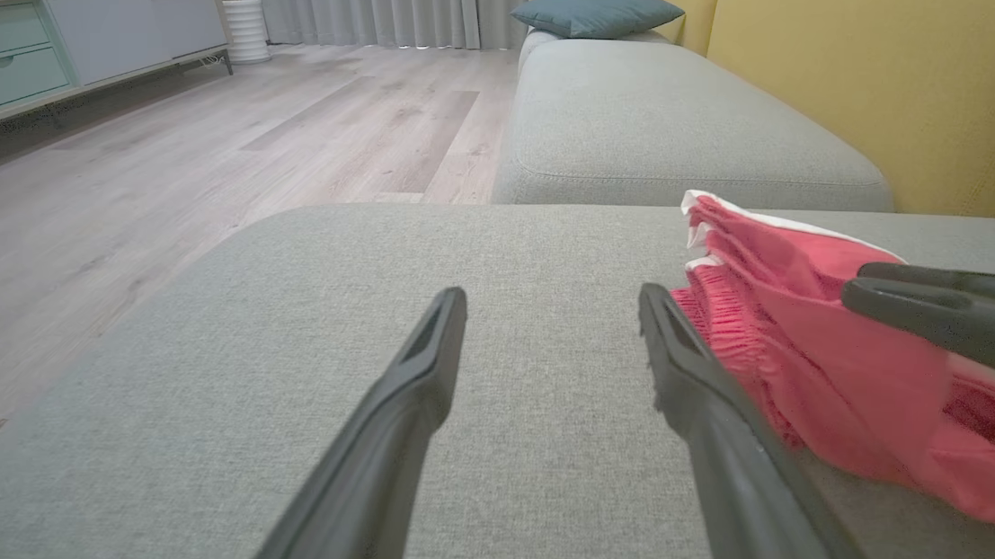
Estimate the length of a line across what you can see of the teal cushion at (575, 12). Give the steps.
Physical size: about 64.9 cm
Edge pixels: (511, 12), (683, 12)
Size in the image = 683 - 511 = 172 px
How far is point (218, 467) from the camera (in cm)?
18.9
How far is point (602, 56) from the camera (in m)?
1.144
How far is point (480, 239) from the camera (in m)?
0.353
